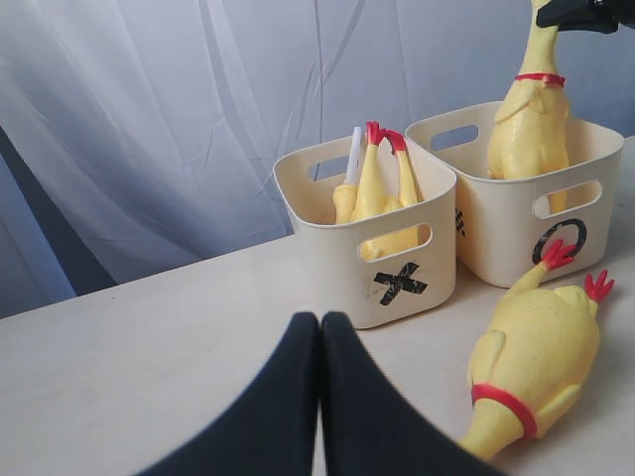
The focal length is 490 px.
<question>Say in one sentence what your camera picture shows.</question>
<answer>Yellow rubber chickens are on a pale tabletop and in two cream-coloured bins, with a grey sheet-like backdrop behind them.</answer>
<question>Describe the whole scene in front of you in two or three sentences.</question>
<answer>Two cream bins with handle holes stand side by side towards the right of a pale table, one marked with a black X and the other with a black circle. Yellow rubber chickens with red details are in both bins, and another lies on the table in front of them. The left part of the table is empty, a grey sheet-like backdrop hangs behind, and a dark pointed shape pokes up from the bottom of the view.</answer>
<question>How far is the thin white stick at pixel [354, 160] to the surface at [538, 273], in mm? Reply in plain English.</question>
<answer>The segment joining the thin white stick at pixel [354, 160] and the surface at [538, 273] has a length of 280 millimetres.</answer>
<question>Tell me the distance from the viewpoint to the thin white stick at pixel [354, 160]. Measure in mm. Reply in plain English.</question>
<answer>The depth of the thin white stick at pixel [354, 160] is 673 millimetres.</answer>
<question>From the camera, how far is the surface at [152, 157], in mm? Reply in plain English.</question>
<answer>The z-distance from the camera to the surface at [152, 157] is 853 millimetres.</answer>
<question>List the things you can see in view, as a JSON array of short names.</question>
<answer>["rubber chicken lying on the table", "rubber chicken upright in the right bin", "rubber chicken parts in the left bin", "white stick-like object in the left bin", "cream bin with a black X", "cream bin with a black circle", "pale tabletop", "grey backdrop", "dark pointed shape at the bottom edge", "dark object at the top right edge"]</answer>
